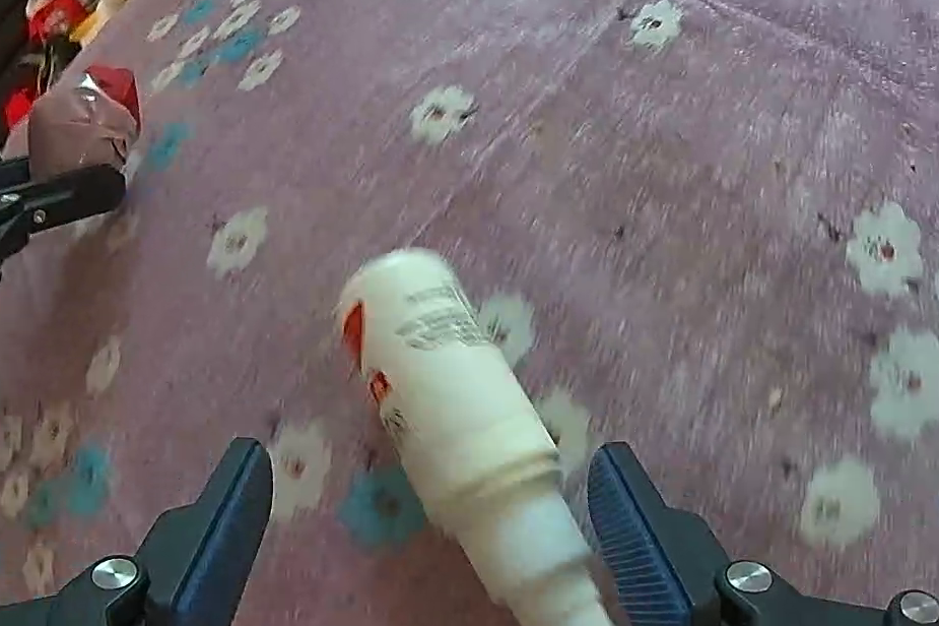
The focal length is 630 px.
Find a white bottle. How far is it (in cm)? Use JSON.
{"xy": [476, 446], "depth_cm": 11.1}
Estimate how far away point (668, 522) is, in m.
0.086
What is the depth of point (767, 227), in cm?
14.4
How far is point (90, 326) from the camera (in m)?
0.218
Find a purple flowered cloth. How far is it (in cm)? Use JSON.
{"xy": [831, 171], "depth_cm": 14.3}
